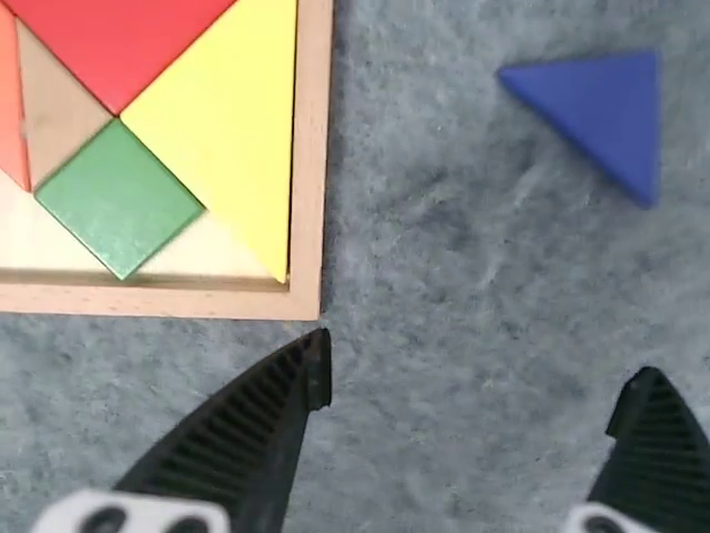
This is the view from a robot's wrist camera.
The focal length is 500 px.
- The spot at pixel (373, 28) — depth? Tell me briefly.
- Approximately 0.152 metres.
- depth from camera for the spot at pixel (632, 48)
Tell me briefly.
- Approximately 0.159 metres.
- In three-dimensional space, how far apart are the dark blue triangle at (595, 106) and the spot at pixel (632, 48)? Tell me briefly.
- Looks like 0.025 metres.
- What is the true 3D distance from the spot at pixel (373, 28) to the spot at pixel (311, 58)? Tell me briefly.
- Just about 0.023 metres.
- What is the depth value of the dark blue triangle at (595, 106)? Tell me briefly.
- 0.154 metres from the camera.
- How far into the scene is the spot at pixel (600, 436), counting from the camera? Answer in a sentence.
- I'd say 0.199 metres.
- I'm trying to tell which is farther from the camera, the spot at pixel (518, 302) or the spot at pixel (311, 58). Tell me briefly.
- Probably the spot at pixel (518, 302).
